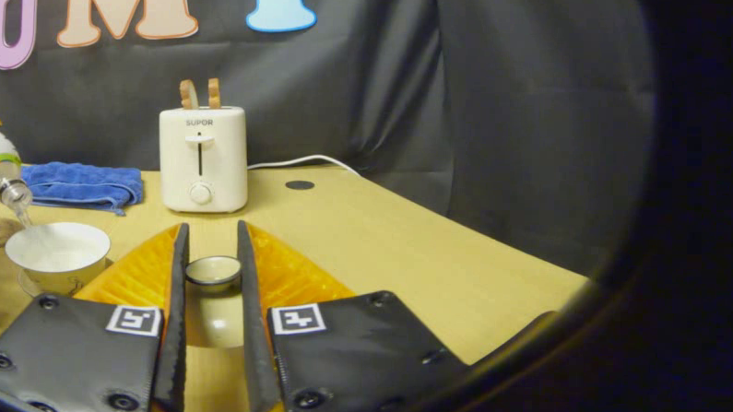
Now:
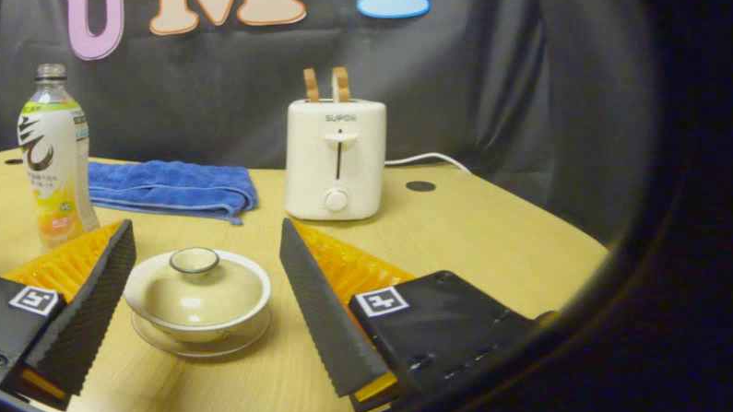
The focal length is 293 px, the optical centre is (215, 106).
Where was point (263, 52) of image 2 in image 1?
[157, 64]
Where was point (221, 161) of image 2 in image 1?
[121, 164]
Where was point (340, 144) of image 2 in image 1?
[200, 144]
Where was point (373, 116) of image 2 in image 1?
[230, 120]
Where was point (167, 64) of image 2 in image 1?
[72, 75]
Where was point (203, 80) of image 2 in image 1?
[102, 89]
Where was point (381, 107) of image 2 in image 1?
[239, 112]
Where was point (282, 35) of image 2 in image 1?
[176, 48]
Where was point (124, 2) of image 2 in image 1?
[36, 15]
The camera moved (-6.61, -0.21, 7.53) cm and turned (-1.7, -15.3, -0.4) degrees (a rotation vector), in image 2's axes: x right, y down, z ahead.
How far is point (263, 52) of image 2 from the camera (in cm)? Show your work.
Same point in image 1: (157, 64)
Lens distortion: too large to triangulate
Depth by eye ≈ 69.1 cm
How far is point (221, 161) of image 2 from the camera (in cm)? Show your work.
Same point in image 1: (121, 164)
Lens distortion: too large to triangulate
Depth by eye ≈ 75.3 cm
